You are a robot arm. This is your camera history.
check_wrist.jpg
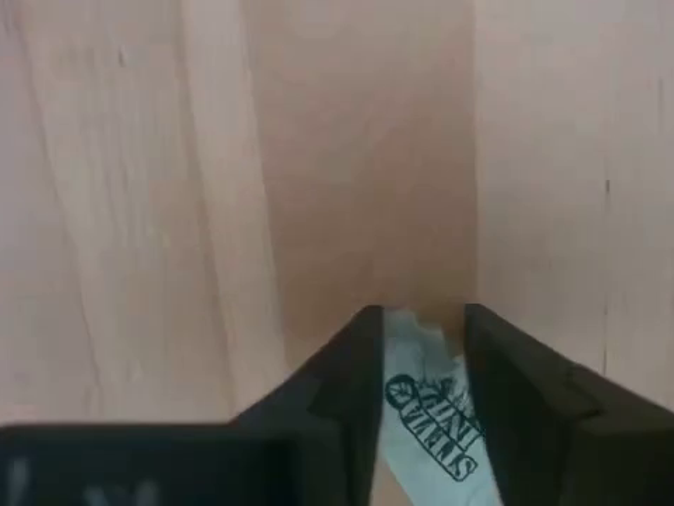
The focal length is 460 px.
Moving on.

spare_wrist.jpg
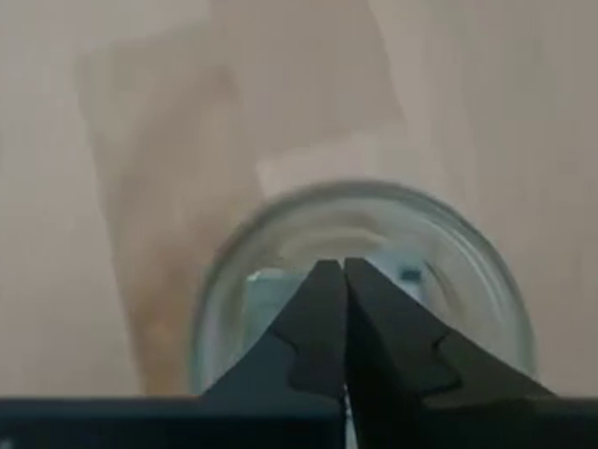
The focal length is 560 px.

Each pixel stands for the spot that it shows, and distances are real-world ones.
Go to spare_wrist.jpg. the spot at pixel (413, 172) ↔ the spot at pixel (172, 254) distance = 76 mm
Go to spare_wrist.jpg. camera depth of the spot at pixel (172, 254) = 164 mm
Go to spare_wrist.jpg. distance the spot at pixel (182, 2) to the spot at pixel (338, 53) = 53 mm
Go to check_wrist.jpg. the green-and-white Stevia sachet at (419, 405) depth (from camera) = 99 mm
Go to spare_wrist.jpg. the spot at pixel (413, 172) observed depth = 167 mm
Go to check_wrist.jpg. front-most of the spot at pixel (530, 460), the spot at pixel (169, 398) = the spot at pixel (530, 460)
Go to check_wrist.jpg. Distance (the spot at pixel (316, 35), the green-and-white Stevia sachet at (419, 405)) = 79 mm
